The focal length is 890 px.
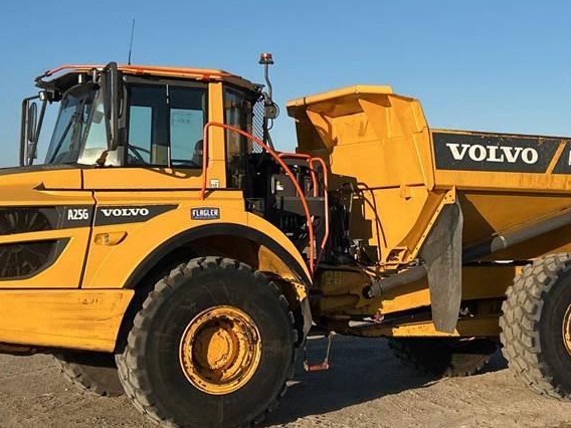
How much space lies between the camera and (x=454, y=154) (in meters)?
7.94

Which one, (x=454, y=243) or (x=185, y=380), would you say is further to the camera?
(x=454, y=243)

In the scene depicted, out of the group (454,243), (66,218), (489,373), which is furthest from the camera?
(489,373)

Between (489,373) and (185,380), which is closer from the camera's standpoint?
(185,380)

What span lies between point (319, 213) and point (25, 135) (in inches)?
104

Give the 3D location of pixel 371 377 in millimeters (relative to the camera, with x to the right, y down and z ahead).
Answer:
(933, 1768, 9697)

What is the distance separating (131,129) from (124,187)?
1.70 ft

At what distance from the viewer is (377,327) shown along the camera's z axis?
8.22 m

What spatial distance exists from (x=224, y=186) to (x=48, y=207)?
1.39 metres

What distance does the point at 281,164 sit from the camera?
25.1ft

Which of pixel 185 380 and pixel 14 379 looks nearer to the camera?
pixel 185 380

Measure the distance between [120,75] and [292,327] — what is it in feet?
7.63

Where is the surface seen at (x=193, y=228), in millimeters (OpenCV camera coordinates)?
(-691, 108, 6760)

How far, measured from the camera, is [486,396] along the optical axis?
849cm

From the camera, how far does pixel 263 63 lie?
7.80 m

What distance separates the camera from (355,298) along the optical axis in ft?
26.7

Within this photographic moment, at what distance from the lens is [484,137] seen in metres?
8.13

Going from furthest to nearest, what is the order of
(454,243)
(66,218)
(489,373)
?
(489,373) → (454,243) → (66,218)

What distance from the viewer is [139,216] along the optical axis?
6.63 metres

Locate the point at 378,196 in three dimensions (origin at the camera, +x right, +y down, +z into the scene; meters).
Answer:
(0.88, -0.17, 8.42)

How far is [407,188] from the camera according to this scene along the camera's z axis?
316 inches

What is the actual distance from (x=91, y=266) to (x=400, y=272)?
296 cm

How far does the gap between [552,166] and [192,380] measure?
162 inches
